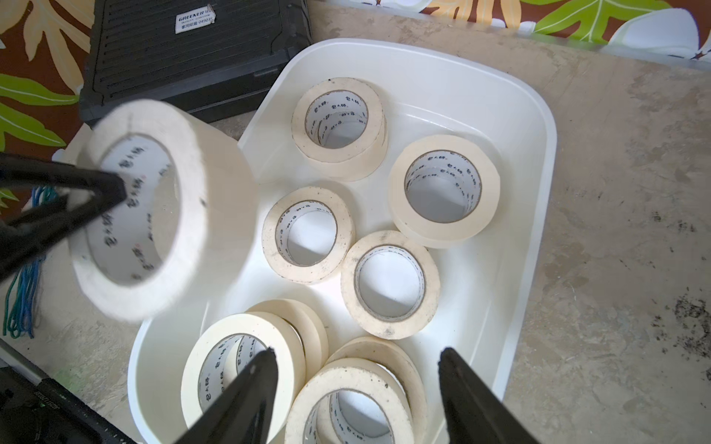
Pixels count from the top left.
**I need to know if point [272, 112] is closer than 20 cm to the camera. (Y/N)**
N

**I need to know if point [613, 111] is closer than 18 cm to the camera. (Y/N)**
N

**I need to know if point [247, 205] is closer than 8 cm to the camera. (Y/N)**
N

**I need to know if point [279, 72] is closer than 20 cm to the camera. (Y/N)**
N

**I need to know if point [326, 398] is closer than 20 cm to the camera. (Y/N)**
N

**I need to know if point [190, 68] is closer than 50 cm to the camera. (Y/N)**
Y

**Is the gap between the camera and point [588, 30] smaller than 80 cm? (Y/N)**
Y

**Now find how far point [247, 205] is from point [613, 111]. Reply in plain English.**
Going straight from point [613, 111] to point [247, 205] covers 49 cm.

